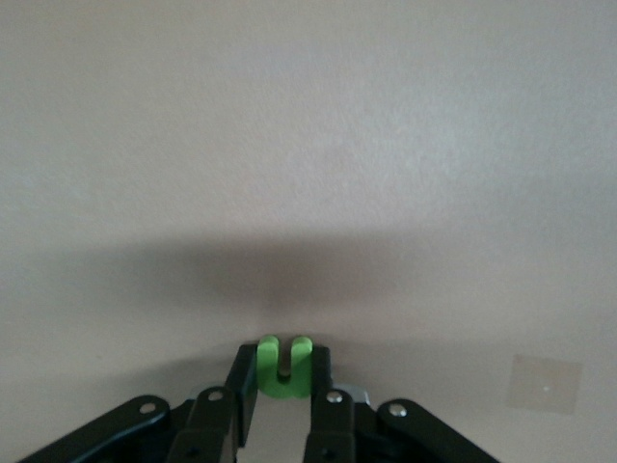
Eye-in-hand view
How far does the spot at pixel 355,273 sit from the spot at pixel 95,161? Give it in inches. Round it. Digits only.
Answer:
5
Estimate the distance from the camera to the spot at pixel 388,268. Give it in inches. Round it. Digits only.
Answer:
6
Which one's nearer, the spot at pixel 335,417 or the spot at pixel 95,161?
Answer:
spot at pixel 335,417
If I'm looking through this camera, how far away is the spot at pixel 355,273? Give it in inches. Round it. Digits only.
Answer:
6
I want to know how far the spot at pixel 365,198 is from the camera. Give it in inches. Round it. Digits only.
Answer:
6
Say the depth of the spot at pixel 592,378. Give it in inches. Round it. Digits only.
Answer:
6
